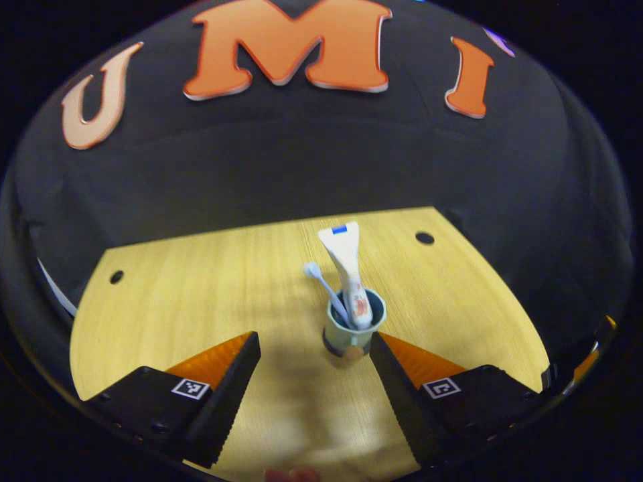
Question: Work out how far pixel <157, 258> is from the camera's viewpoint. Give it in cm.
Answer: 45.9 cm, roughly.

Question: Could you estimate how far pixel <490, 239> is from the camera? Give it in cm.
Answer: Roughly 77.6 cm.

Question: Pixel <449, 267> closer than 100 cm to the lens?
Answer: Yes.

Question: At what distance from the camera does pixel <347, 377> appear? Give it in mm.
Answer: 275 mm from the camera.

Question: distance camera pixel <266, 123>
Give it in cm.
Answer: 34.7 cm or so.

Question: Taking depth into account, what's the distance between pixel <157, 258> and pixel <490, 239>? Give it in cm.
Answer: They're about 128.4 cm apart.

